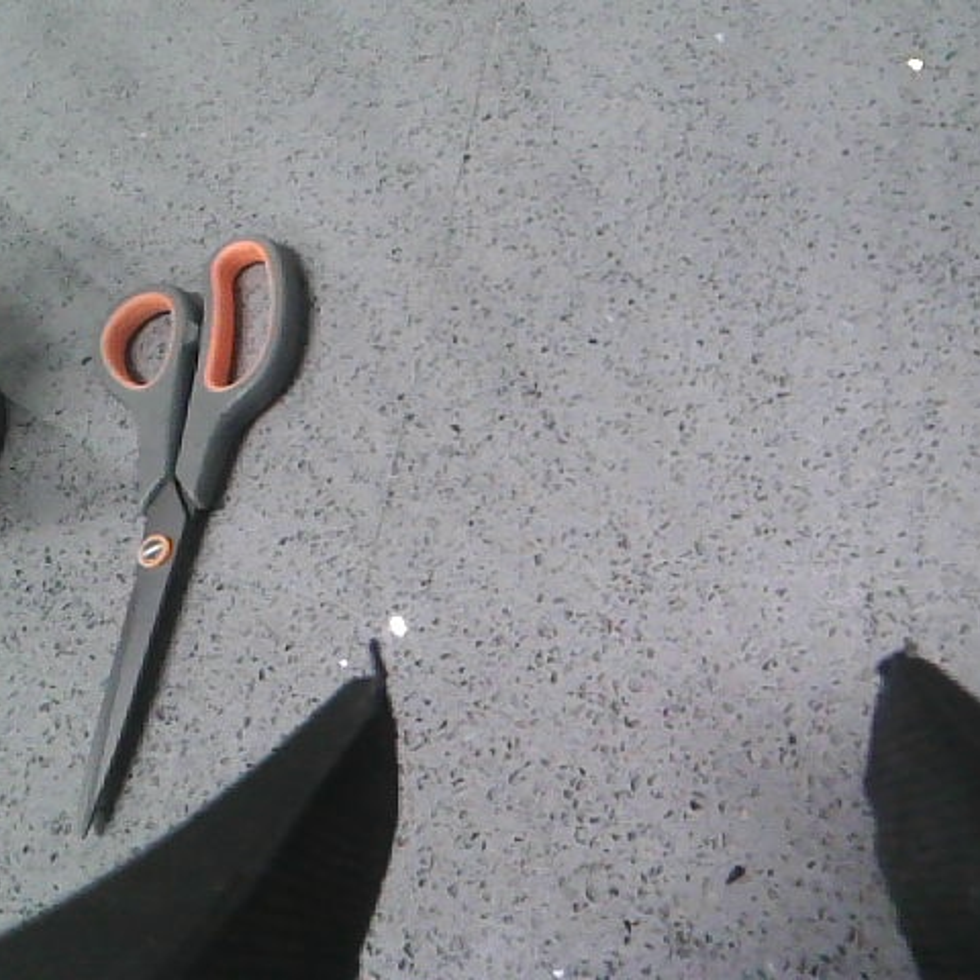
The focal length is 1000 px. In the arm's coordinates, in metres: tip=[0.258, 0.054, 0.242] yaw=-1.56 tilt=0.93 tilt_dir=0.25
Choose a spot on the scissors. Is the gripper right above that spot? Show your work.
Scissors: pixel (192, 409)
Spot straight below the gripper: (825, 888)
Error right in the picture ≈ -0.182 m
Error up in the picture ≈ 0.155 m
Picture right, in the arm's axes = (cos(yaw), sin(yaw)) = (cos(-1.56), sin(-1.56)) = (0.011, -1.000)
Picture up, in the arm's axes = (-sin(yaw), cos(yaw)) = (1.000, 0.011)
Move = error right · picture right + error up · picture up = -0.182 · (0.011, -1.000) + 0.155 · (1.000, 0.011) = (0.153, 0.184) m
Target = tip + move = (0.258, 0.054) + (0.153, 0.184) = (0.411, 0.238) m
Length of the move = √(0.153² + 0.184²) = 0.239 m
Lined up (within 0.02 m)? 0.239 ≥ 0.02, so no
